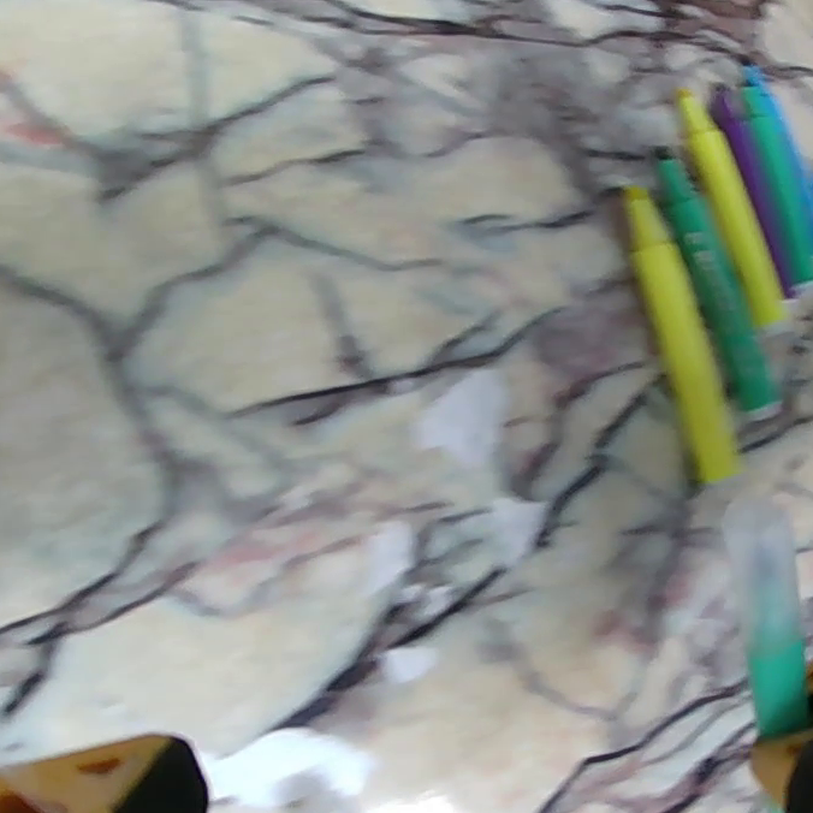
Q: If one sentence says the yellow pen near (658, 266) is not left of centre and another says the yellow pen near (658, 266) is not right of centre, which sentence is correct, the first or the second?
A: The first.
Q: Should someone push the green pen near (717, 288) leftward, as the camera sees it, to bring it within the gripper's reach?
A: Yes.
